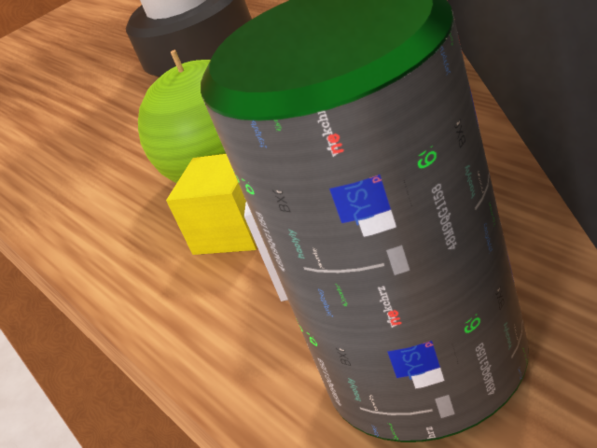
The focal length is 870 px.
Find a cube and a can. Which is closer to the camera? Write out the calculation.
Cube: at (211, 207), depth ≈ 35.9 cm
Can: at (375, 207), depth ≈ 20.7 cm
Compare the depths: 20.7 < 35.9
Closer: can
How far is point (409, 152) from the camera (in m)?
0.202
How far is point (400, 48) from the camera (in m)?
0.195
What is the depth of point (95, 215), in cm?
43.8
